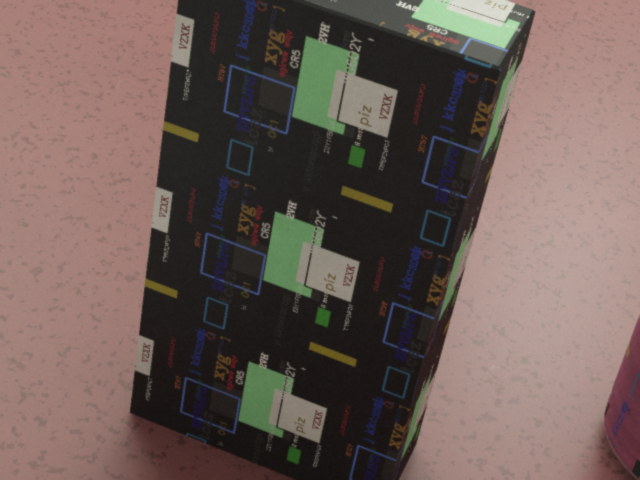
[INFO] estimated depth of the surface at (407, 63): 45.5cm
[INFO] true distance the surface at (437, 180) to the surface at (407, 63): 3.8cm
[INFO] the surface at (130, 289) camera range: 62.9cm
[INFO] the surface at (482, 290) z distance from camera: 66.2cm
[INFO] camera-to-surface at (28, 389) distance: 57.8cm
[INFO] more distant: the surface at (437, 180) or the surface at (294, 439): the surface at (294, 439)
[INFO] Distance (the surface at (294, 439), the surface at (157, 49)): 27.1cm
[INFO] distance the surface at (482, 290) to the surface at (28, 389): 19.1cm
